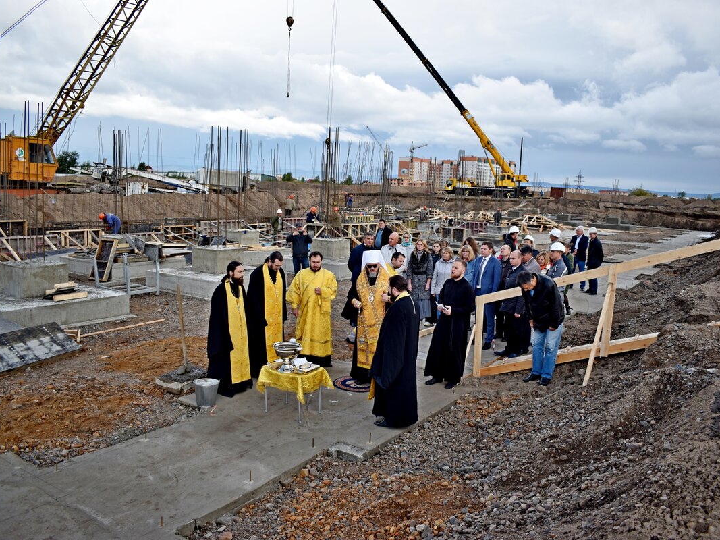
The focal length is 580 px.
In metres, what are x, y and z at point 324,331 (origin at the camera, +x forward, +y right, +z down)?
(7.32, -0.44, 0.78)

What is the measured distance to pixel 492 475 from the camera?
183 inches

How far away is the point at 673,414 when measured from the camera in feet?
14.6

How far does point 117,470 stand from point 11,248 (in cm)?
1352

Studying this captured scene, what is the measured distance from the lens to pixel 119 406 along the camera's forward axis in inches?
242

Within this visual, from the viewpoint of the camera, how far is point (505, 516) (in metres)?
3.82

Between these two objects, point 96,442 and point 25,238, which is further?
point 25,238

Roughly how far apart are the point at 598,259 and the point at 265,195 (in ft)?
93.4

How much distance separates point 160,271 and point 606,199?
44597mm

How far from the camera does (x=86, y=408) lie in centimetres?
609

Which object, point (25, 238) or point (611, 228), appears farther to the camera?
point (611, 228)

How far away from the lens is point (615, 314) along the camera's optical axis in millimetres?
9617

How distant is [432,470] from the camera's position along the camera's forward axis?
16.0 feet

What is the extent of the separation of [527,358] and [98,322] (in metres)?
7.03

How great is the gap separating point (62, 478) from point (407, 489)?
2.69 m

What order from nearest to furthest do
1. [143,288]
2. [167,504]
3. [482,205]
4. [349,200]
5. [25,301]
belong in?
[167,504] → [25,301] → [143,288] → [349,200] → [482,205]

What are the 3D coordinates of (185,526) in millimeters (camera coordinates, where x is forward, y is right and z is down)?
(3928, -1178, 1735)

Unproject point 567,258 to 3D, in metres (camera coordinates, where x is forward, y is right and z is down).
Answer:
(10.03, 3.64, -0.21)

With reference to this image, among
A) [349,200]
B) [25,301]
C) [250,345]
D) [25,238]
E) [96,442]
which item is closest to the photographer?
[96,442]

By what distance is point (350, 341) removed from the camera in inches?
339

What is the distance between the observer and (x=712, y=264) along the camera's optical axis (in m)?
14.3

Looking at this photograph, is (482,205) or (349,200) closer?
(349,200)

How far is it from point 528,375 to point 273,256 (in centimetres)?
342
